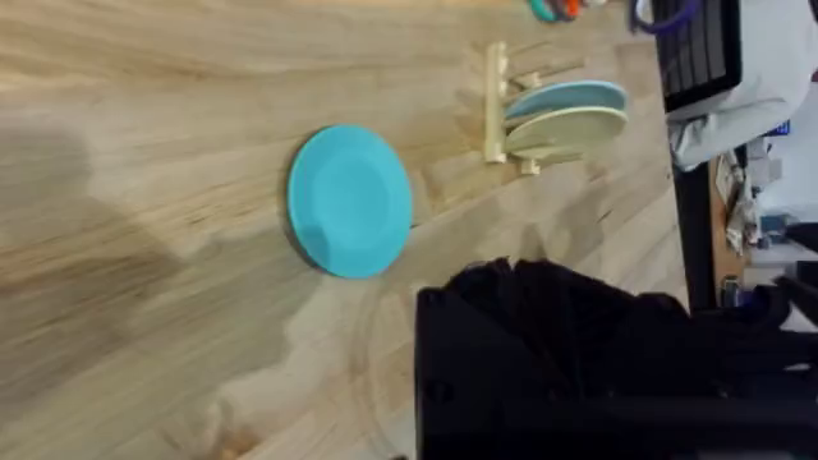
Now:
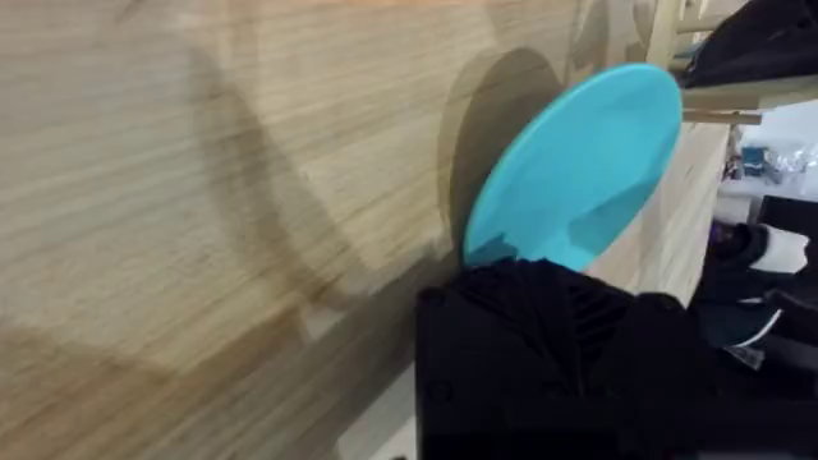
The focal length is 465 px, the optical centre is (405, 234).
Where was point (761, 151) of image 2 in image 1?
[781, 218]
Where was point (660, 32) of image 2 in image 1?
[490, 106]
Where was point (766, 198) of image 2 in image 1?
[800, 264]
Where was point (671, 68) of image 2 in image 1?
[502, 127]
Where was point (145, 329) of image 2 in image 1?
[96, 218]
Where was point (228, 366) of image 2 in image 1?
[136, 247]
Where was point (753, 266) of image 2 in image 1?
[783, 327]
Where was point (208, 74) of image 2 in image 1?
[127, 123]
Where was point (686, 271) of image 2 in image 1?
hidden
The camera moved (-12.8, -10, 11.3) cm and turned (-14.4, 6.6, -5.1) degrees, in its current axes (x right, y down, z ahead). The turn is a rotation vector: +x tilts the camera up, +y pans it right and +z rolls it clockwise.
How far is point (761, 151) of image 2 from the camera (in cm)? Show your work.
In image 1: (781, 218)
Lens distortion: small
Corrected for the turn = (781, 218) rotated by (14.4, -6.6, 5.1) degrees = (714, 134)
Parallax in x = 714 − 761 = -47 px
Pixels from centre = 714 − 405 = 309 px
Depth = (focal length × move right − pixels from centre × move ahead) ÷ parallax = (465 × (-12.8) − 309 × 11.3) ÷ (-47) = (-5952 − 3491.7) ÷ (-47) = -9443.7 ÷ (-47) = 200.9 cm
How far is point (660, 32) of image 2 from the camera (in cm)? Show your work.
In image 1: (490, 106)
Lens distortion: small
Corrected for the turn = (490, 106) rotated by (14.4, -6.6, 5.1) degrees = (459, -22)
Parallax in x = 459 − 660 = -201 px
Pixels from centre = 459 − 405 = 54 px
Depth = (focal length × move right − pixels from centre × move ahead) ÷ parallax = (465 × (-12.8) − 54 × 11.3) ÷ (-201) = (-5952 − 610.2) ÷ (-201) = -6562.2 ÷ (-201) = 32.6 cm
